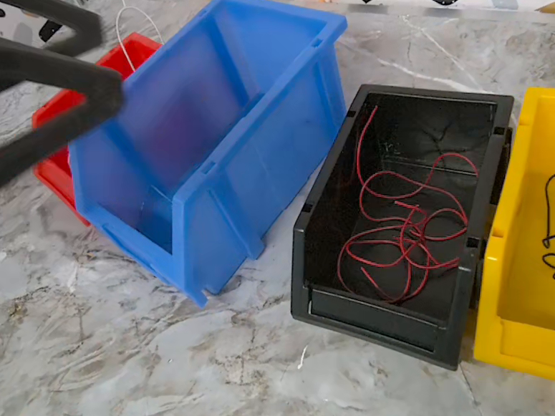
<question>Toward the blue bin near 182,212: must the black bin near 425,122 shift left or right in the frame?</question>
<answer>left</answer>
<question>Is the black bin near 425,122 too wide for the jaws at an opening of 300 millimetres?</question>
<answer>No.</answer>
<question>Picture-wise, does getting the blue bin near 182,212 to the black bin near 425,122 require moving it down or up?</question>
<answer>up</answer>
